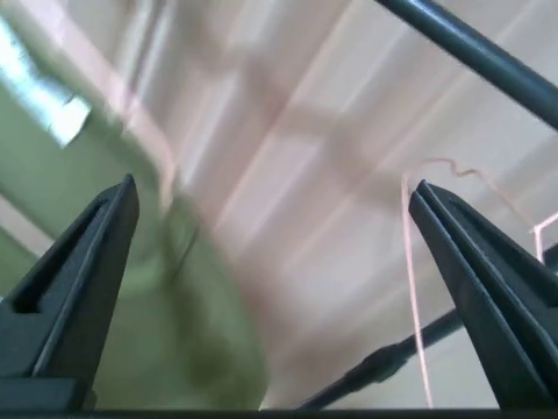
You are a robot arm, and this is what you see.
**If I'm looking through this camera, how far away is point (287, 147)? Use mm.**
666 millimetres

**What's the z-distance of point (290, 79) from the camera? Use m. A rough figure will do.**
0.60 metres

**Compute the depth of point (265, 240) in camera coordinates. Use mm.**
807 millimetres

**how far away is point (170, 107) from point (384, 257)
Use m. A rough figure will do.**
0.49 metres

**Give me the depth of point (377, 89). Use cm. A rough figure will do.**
55 centimetres

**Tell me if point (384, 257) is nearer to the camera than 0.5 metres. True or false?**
false

